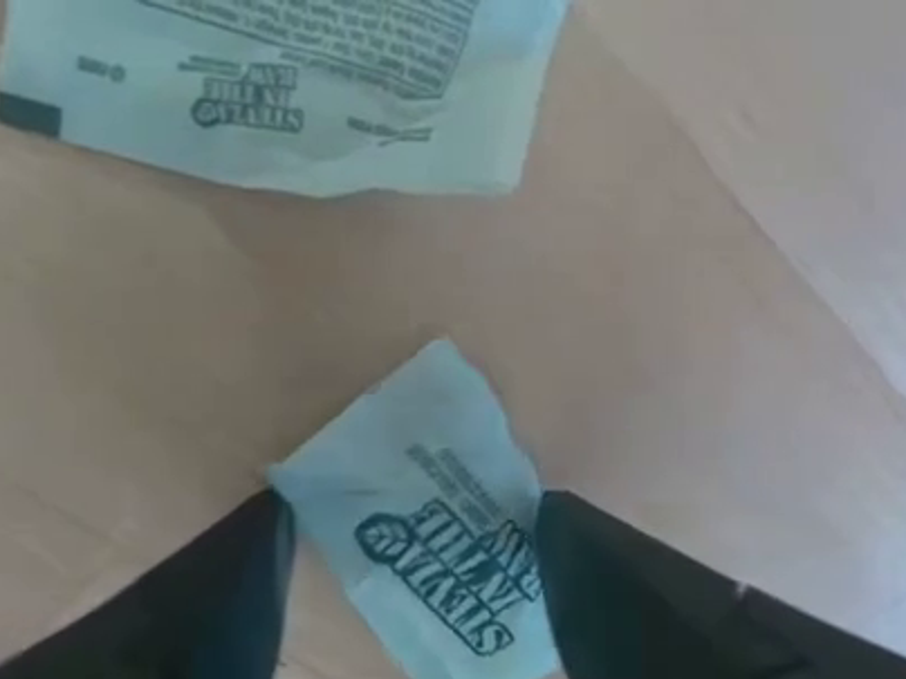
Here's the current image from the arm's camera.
The pale green packet at (x=303, y=97) sits six centimetres from the gripper's fingertips.
